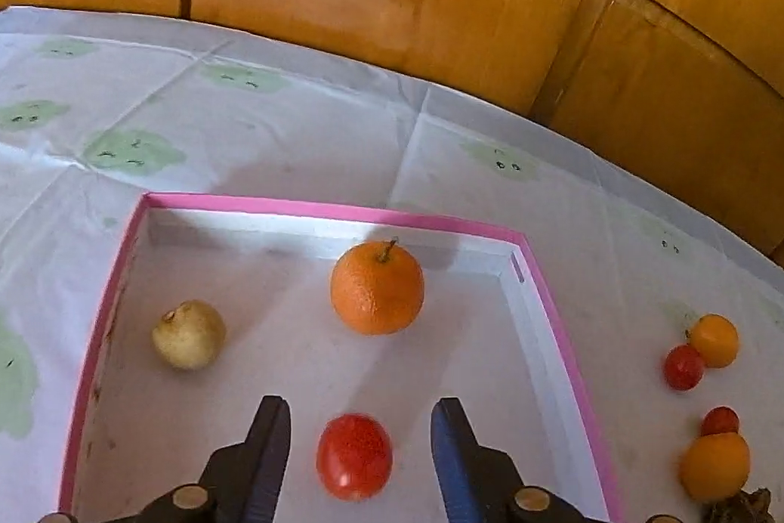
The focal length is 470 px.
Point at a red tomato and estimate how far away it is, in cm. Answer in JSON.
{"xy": [355, 456], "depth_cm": 14.2}
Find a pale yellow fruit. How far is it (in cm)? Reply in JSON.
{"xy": [189, 335], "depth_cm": 15.5}
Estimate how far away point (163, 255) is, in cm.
19.9
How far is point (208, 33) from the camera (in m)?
0.369
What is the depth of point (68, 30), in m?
0.348
